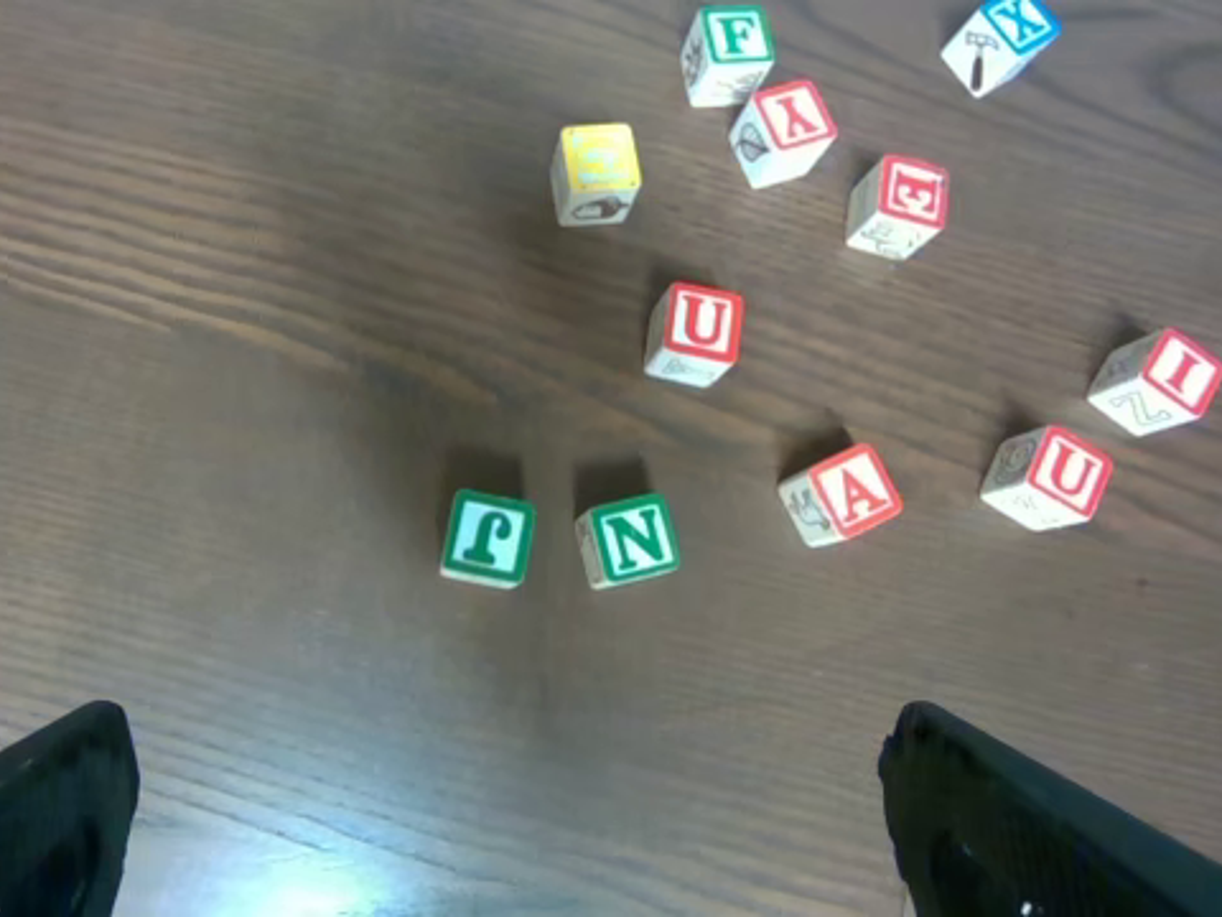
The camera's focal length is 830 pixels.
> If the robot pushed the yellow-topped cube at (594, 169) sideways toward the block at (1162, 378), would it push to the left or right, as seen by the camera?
Right
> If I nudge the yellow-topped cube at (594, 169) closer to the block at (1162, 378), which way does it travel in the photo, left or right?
Right
